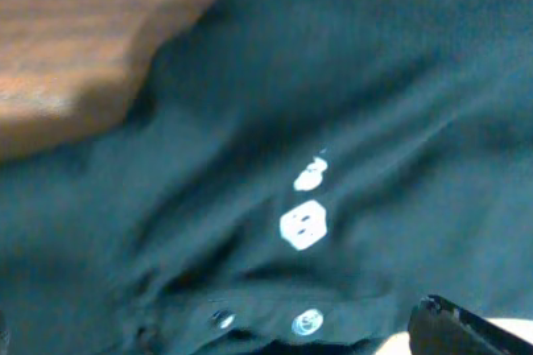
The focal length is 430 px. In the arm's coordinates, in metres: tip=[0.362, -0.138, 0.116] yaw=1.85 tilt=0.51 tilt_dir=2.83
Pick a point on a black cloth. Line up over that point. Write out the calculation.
Black cloth: at (405, 57)
Spot straight below the gripper: (136, 230)
Error right in the image ≈ 0.146 m
Error up in the image ≈ 0.091 m
Image right, in the arm's axes = (cos(yaw), sin(yaw)) = (cos(1.85), sin(1.85)) = (-0.276, 0.961)
Image up, in the arm's axes = (-sin(yaw), cos(yaw)) = (-0.961, -0.276)
Move = error right * image right + error up * image up = 0.146 * (-0.276, 0.961) + 0.091 * (-0.961, -0.276) = (-0.128, 0.115) m
Target = tip + move = (0.362, -0.138) + (-0.128, 0.115) = (0.234, -0.023) m
Length of the move = sqrt((-0.128)^2 + 0.115^2) = 0.172 m
Lined up to begin with (within 0.02 m)? 0.172 >= 0.02, so no
